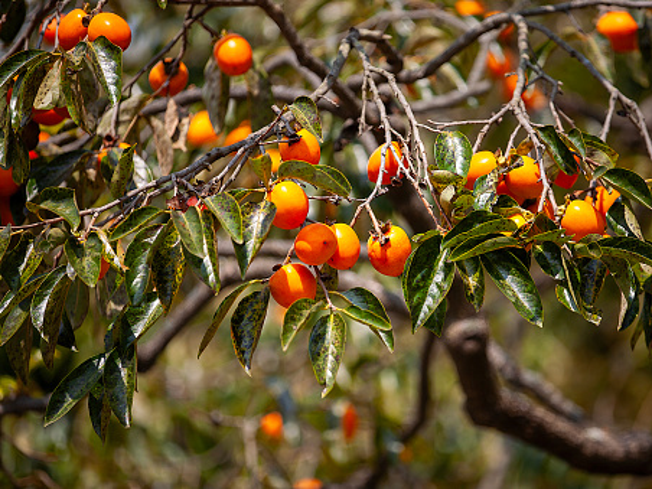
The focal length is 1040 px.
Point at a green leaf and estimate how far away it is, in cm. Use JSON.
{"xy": [427, 280], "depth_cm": 107.4}
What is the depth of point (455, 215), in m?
1.093
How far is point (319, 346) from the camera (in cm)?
110.0
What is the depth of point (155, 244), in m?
1.055
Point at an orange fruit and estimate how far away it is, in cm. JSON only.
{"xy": [390, 251], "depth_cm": 111.5}
